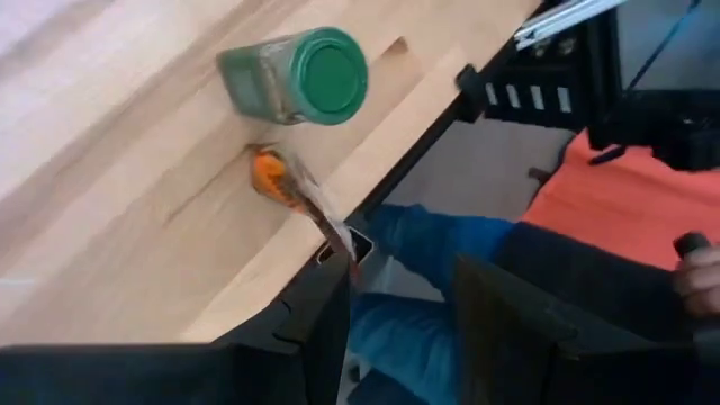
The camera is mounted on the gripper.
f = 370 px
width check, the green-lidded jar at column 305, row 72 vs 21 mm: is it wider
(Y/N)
Y.
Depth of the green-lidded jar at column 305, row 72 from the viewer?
Depth: 16.6 cm.
